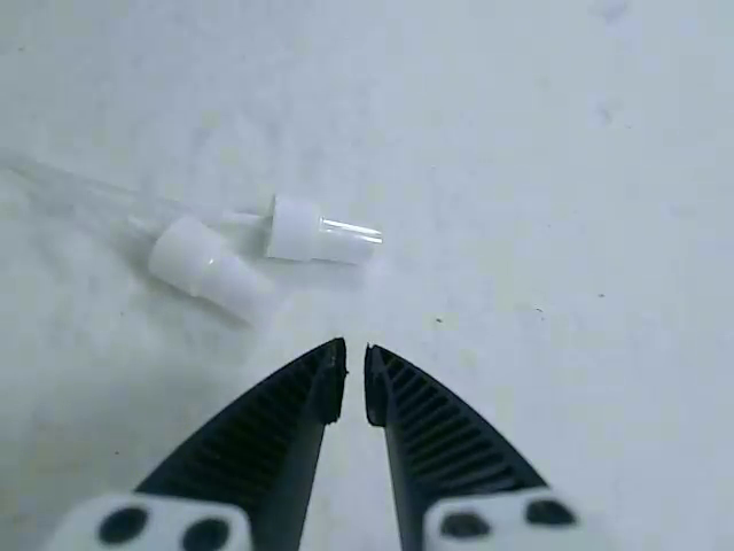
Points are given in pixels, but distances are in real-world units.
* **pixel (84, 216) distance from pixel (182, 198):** 3.7 cm.
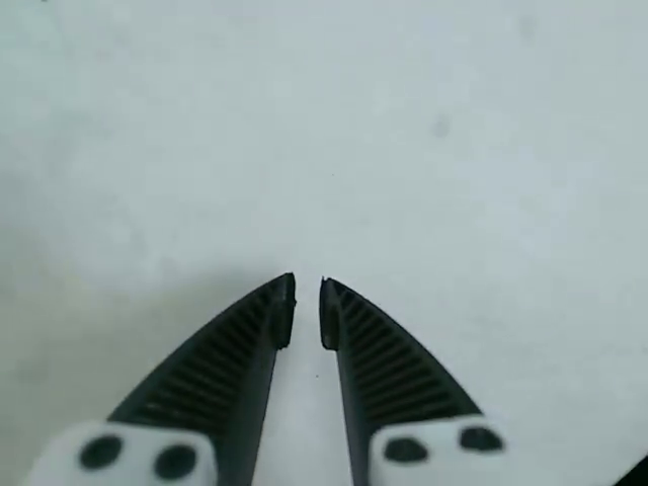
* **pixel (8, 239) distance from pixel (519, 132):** 20.1 cm.
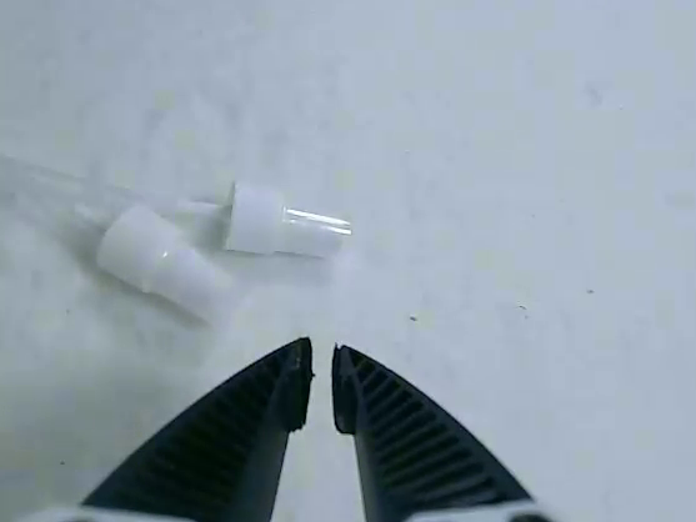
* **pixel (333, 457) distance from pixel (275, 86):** 16.1 cm.
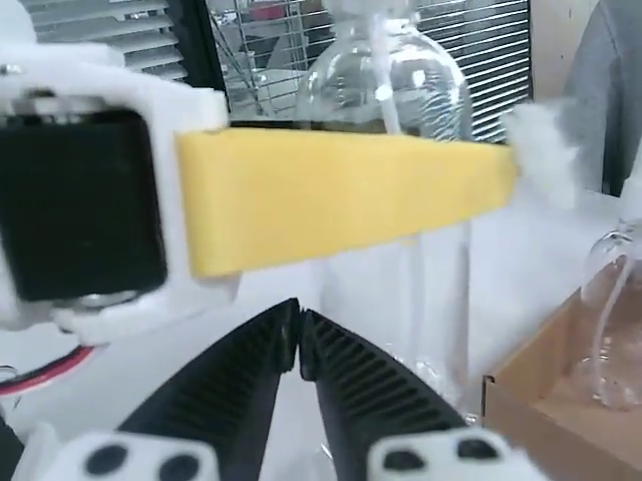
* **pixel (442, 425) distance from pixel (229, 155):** 6.5 cm.
